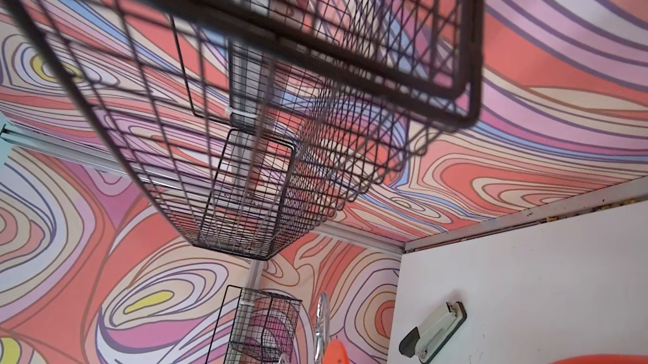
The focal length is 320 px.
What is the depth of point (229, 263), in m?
0.801
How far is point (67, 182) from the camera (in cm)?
73.0
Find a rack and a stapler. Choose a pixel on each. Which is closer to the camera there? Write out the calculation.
Rack: at (361, 88), depth ≈ 6.0 cm
Stapler: at (428, 337), depth ≈ 61.7 cm
Depths: 6.0 < 61.7
Closer to the camera: rack
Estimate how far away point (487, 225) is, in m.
0.617
